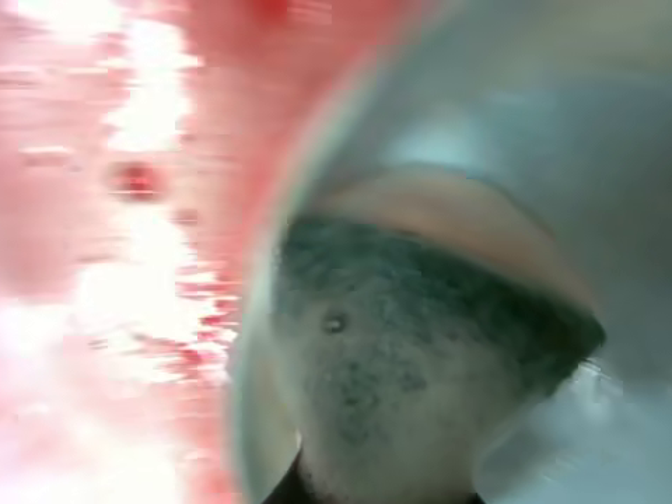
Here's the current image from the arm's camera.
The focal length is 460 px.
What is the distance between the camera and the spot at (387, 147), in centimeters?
It's roughly 8.6 centimeters from the lens.

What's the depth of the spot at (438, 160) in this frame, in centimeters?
Close to 8.7 centimeters.

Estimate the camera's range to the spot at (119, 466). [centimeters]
Roughly 11.2 centimeters.

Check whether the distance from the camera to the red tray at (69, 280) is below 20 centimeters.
Yes

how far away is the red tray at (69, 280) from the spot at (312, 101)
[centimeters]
It comes to 5.9 centimeters.

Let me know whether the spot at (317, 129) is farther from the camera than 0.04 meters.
Yes

